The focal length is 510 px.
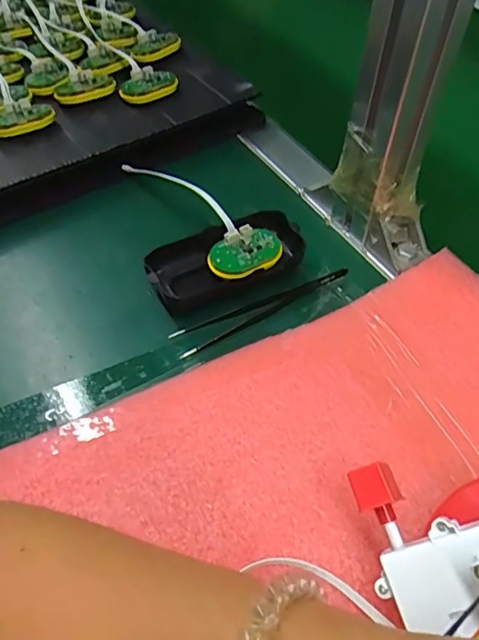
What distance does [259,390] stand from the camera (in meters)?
0.304

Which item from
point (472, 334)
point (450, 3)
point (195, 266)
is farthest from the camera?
point (195, 266)

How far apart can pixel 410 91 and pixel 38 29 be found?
15.28 inches

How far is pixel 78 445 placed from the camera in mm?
284

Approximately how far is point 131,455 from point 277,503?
83 mm

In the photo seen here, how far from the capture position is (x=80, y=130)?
434 mm

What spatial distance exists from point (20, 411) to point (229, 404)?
0.127 m

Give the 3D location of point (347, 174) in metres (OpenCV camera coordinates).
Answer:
(0.078, -0.105, 0.368)

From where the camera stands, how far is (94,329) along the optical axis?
13.54 inches

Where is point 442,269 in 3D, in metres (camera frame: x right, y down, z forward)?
(0.145, -0.036, 0.365)

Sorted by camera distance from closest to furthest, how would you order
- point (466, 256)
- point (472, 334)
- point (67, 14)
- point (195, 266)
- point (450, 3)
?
point (450, 3) → point (472, 334) → point (195, 266) → point (67, 14) → point (466, 256)

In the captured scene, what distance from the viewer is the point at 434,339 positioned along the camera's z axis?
0.331 meters

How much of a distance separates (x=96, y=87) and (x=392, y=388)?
354 mm

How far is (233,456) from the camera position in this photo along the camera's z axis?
0.278 metres

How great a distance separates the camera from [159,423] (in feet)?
0.956

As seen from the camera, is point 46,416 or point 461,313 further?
point 461,313

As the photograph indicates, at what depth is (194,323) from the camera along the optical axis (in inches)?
13.53

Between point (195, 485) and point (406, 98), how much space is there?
0.253 meters

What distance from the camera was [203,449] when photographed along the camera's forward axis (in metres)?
0.280

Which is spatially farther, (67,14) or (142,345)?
(67,14)

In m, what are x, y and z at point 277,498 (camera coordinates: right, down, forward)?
(0.020, 0.093, 0.265)

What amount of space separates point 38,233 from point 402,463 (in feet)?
1.028

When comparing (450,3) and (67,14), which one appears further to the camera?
(67,14)
